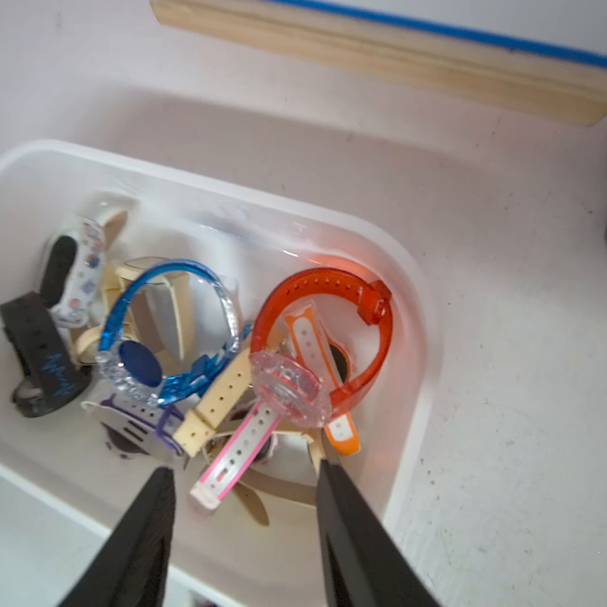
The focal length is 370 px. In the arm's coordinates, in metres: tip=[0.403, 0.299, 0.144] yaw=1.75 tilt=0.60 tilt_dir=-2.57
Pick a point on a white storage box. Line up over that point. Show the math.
White storage box: at (259, 236)
Going straight down, the gripper lands at: (298, 410)
Gap right in the picture ≈ -0.028 m
Gap up in the picture ≈ 0.084 m
Picture right, in the arm's axes = (cos(yaw), sin(yaw)) = (cos(1.75), sin(1.75)) = (-0.178, 0.984)
Picture up, in the arm's axes = (-sin(yaw), cos(yaw)) = (-0.984, -0.178)
Move = gap right × picture right + gap up × picture up = -0.028 × (-0.178, 0.984) + 0.084 × (-0.984, -0.178) = (-0.078, -0.043) m
Goal = tip + move = (0.403, 0.299) + (-0.078, -0.043) = (0.325, 0.256) m
Length of the move = √((-0.078)² + (-0.043)²) = 0.089 m
Already lined up (within 0.02 m)? 0.089 ≥ 0.02, so no
